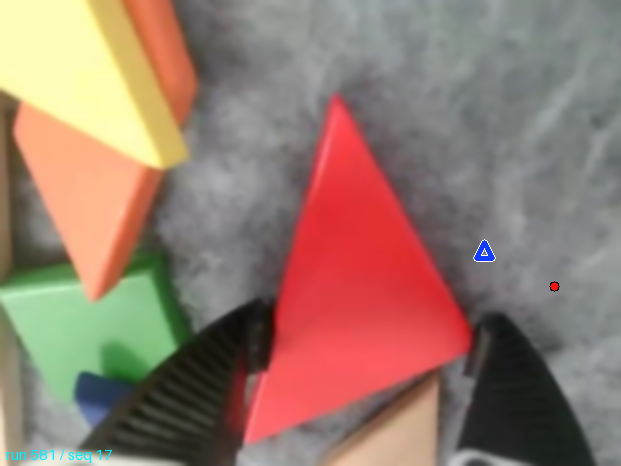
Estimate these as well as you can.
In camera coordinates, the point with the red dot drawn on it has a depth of 10.9 cm.
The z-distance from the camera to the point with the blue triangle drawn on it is 10.6 cm.
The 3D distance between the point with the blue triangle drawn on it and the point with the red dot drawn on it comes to 1.9 cm.
